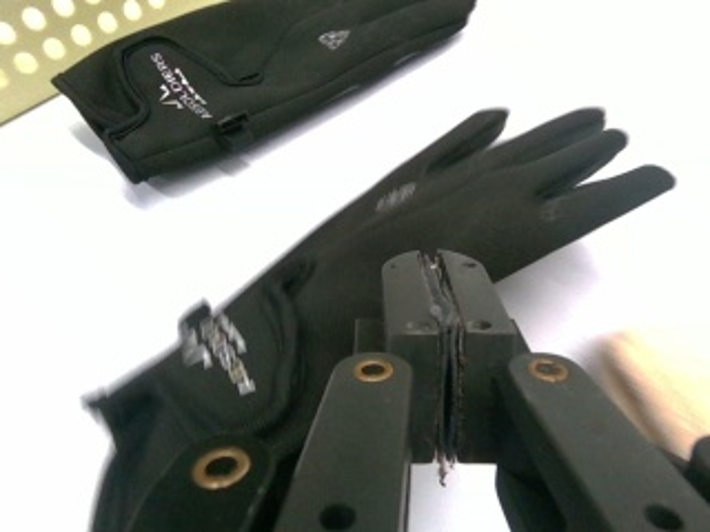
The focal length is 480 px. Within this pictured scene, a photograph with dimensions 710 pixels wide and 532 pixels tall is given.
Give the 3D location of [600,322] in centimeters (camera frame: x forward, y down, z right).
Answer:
(16.1, 2.0, 8.5)

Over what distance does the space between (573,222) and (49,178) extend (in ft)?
0.74

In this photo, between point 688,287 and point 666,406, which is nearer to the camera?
point 666,406

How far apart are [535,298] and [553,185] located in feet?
0.13

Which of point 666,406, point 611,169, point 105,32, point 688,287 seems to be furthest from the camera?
point 105,32

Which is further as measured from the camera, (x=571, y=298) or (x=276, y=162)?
(x=276, y=162)

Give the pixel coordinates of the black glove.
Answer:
(440, 238)

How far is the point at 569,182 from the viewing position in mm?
162

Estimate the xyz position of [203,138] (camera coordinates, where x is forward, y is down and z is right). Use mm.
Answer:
(213, -55, -65)

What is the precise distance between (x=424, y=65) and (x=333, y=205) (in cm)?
10.1

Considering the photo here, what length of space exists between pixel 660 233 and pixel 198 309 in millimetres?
175

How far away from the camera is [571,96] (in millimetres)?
226

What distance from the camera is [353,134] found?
226 mm

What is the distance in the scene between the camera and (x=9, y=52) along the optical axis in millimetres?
243

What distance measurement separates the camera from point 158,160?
0.682ft

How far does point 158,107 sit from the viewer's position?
0.22 metres

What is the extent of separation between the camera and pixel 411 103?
23.4 cm

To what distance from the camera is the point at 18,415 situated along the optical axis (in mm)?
169
